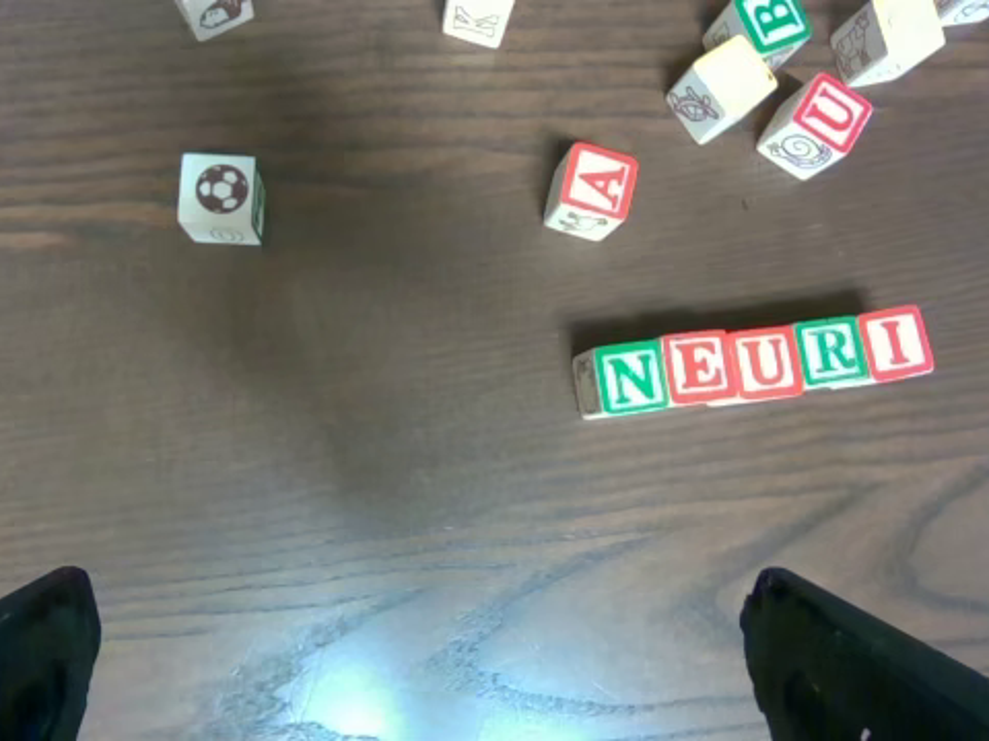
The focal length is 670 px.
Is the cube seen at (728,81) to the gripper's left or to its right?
right
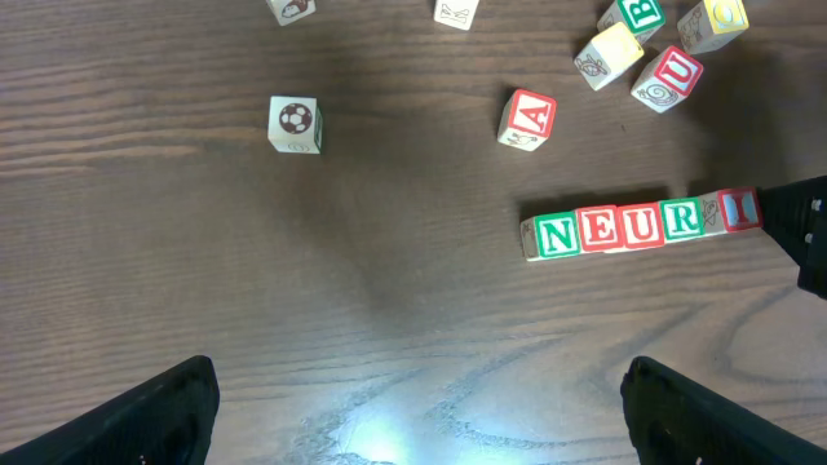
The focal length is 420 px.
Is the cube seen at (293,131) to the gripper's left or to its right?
left
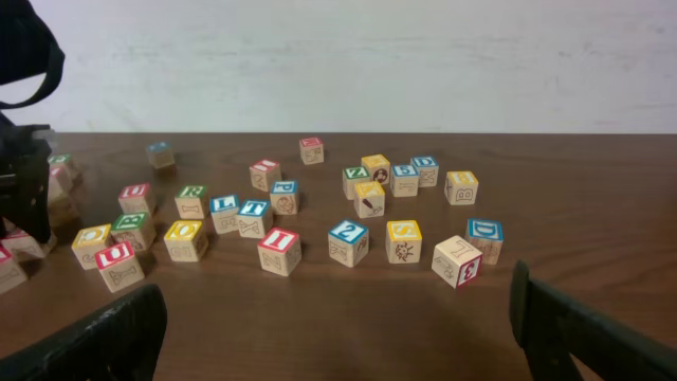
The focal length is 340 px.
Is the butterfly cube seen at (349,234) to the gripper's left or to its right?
right
